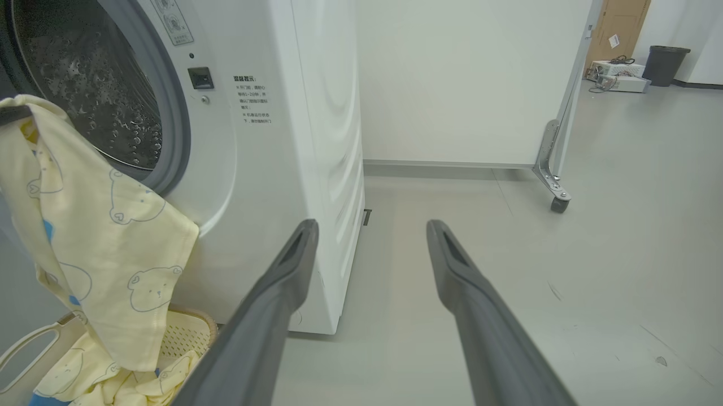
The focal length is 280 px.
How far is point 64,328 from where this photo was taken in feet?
1.333

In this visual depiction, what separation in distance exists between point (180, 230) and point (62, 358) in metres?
0.293

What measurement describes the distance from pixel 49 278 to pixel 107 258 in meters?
0.092

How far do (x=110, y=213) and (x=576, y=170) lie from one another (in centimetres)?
137.9

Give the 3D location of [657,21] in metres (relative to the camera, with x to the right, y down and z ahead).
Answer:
(3.238, -2.222, 2.800)

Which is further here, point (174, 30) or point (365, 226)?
point (365, 226)

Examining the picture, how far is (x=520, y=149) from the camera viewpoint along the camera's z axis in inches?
35.54

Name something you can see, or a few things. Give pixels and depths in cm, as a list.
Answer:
- black bin (666,64): 285.1 cm
- white wheeled partition (556,170): 91.8 cm
- garment (85,225): 29.4 cm

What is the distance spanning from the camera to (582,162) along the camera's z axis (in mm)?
1122

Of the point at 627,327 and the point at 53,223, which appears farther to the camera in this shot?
the point at 627,327

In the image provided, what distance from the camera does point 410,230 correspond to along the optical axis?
2.585 ft

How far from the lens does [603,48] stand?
3.162 m

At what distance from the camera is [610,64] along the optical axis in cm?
305.6

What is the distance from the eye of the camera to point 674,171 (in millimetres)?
1017

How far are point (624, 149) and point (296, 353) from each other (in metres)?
1.597

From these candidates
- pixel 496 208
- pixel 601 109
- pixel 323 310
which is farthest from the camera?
pixel 601 109

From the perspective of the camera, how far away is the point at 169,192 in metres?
0.361

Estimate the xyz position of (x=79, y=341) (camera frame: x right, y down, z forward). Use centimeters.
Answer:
(-44.3, 18.6, 42.2)
